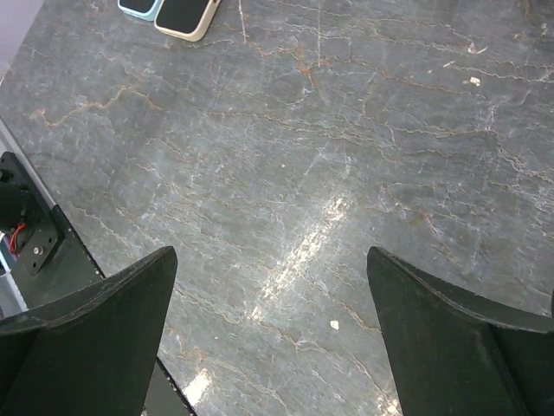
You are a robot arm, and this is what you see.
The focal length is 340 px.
Camera distance of the surface at (139, 336) (millimetres)? Just the number. 110
At what distance from the camera does the surface at (190, 233) appear (millimetres)? Just the number. 328
How far into the scene is the surface at (306, 346), counting from the camera (millimetres)? Just the number. 262
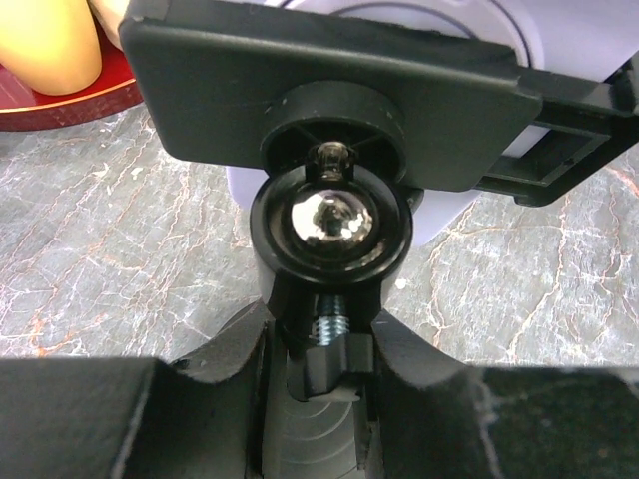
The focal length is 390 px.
Camera distance of the surface at (11, 146) (millimetres)? Just the number. 285
At what distance from the camera does the surface at (373, 29) appear (millimetres)? Just the number. 69
How far into the scene is the surface at (599, 345), counting from the camera (millimetres)? Just the number. 238
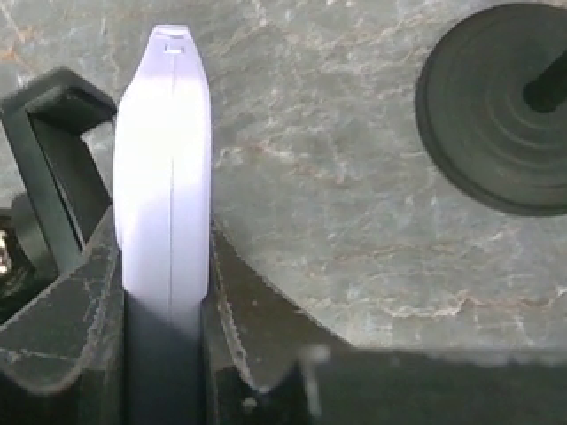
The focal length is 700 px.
Camera distance of the surface at (500, 177) (millimetres)? Just the number. 356
At what distance from the camera does the surface at (390, 245) appear (millimetres)? Just the number. 369
How far into the scene is the surface at (525, 34), counting from the camera (millimetres)? Just the number. 364
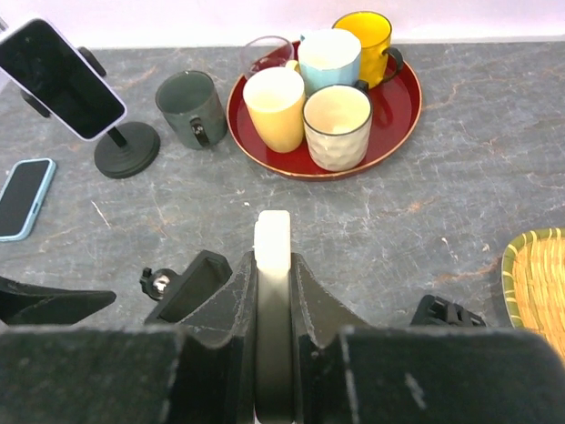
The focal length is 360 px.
Camera distance of the surface at (248, 266) (millimetres)? Just the number. 123
At what distance from the camera does the surface at (310, 127) appear (millimetres)? Just the number. 445
How far into the scene is the surface at (244, 339), counting from the camera (millimetres)? Just the number. 70
